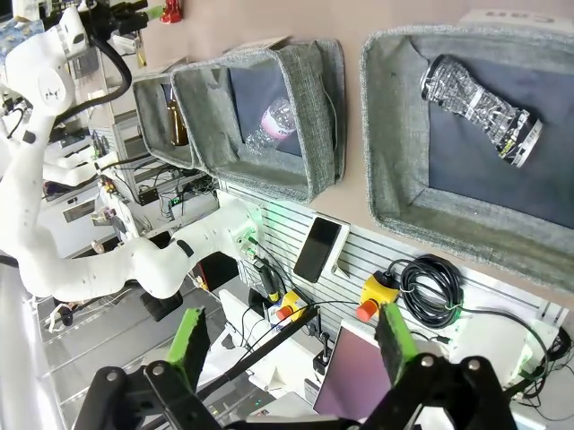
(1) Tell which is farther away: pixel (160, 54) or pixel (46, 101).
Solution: pixel (160, 54)
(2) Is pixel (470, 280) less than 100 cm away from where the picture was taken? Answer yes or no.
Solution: yes
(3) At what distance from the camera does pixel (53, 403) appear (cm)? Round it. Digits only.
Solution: 205
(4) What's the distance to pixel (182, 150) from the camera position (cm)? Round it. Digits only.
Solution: 84
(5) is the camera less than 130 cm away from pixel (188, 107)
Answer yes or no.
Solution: yes
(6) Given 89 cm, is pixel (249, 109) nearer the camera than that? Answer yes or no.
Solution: yes
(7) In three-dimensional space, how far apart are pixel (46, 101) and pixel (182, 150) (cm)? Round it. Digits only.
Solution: 42
